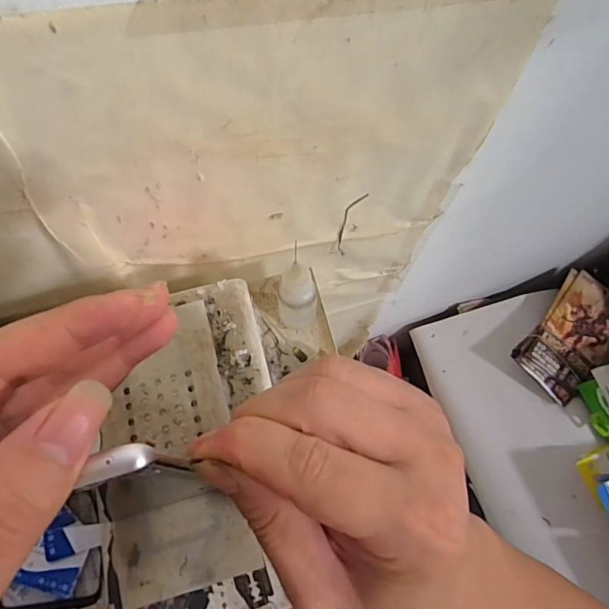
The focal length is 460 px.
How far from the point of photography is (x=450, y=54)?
13.40 inches

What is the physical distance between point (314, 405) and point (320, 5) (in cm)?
25.5

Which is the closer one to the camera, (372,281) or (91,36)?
(91,36)

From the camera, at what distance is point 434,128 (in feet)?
1.34

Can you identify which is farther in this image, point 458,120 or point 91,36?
point 458,120

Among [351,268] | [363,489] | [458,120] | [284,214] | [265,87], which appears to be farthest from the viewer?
[351,268]

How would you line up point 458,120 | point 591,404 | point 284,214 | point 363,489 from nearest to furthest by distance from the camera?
point 363,489, point 458,120, point 284,214, point 591,404

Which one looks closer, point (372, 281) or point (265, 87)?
point (265, 87)

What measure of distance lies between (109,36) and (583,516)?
3.122ft

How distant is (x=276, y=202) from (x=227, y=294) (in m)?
0.13

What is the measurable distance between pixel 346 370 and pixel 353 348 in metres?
0.75

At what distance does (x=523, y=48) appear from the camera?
1.151 ft

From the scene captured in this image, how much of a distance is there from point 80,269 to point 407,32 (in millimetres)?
367

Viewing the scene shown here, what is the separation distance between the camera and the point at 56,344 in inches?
5.56

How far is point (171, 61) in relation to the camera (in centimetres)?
29.1

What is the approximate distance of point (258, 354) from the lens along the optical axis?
1.177ft

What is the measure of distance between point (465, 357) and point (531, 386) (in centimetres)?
12.4

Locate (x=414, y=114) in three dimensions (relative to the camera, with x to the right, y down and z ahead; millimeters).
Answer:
(94, -163, 386)

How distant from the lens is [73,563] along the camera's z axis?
35.1 cm

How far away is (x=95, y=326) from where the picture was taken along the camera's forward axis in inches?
5.90

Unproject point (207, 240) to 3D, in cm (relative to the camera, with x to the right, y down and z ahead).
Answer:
(-10.3, -6.9, 48.2)

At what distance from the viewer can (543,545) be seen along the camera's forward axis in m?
0.82

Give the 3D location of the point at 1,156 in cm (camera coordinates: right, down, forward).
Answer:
(-21.8, -10.6, 32.1)
